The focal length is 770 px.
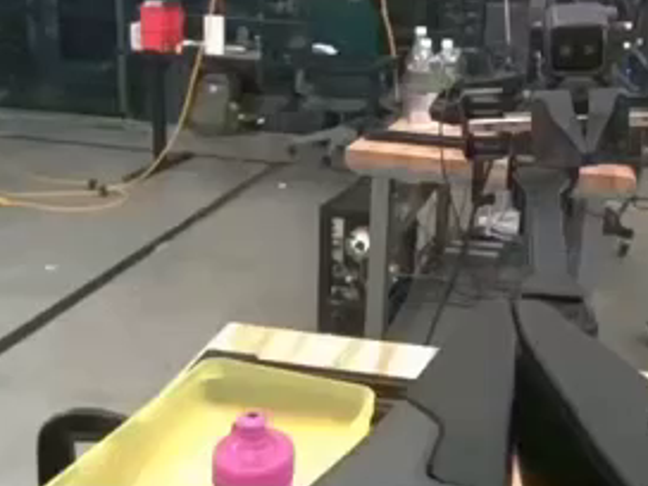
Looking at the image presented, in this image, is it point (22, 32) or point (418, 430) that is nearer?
point (418, 430)

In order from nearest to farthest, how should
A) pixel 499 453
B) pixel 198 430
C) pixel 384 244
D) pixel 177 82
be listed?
pixel 499 453 < pixel 198 430 < pixel 384 244 < pixel 177 82

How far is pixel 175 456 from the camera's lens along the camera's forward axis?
75.4 centimetres

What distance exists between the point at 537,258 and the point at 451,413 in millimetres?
742

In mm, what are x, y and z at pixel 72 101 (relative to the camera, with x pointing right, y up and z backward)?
(-1696, 985, -5579)

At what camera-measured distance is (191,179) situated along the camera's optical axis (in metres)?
4.828

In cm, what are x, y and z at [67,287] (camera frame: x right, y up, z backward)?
(-102.4, -17.2, -337.8)

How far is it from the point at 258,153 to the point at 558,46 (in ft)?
15.824

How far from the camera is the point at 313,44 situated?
436.3 centimetres

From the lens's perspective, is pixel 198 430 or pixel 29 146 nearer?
pixel 198 430

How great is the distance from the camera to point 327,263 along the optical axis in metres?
2.729

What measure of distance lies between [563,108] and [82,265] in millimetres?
3301

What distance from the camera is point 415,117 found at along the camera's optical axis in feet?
7.328

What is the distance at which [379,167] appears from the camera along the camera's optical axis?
2.018 meters

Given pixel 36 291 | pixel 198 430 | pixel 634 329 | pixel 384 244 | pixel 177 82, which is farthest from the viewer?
pixel 177 82

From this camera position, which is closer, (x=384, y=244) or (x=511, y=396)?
(x=511, y=396)

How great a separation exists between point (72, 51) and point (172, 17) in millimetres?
1475

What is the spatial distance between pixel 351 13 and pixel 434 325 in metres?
2.297

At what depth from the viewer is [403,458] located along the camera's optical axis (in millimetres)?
64

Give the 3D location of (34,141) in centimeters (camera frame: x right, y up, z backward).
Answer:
(-188.5, 68.4, -543.8)

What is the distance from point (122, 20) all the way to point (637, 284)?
371.3 cm

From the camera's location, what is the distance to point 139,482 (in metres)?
0.719

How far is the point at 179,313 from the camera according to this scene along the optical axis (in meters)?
3.102
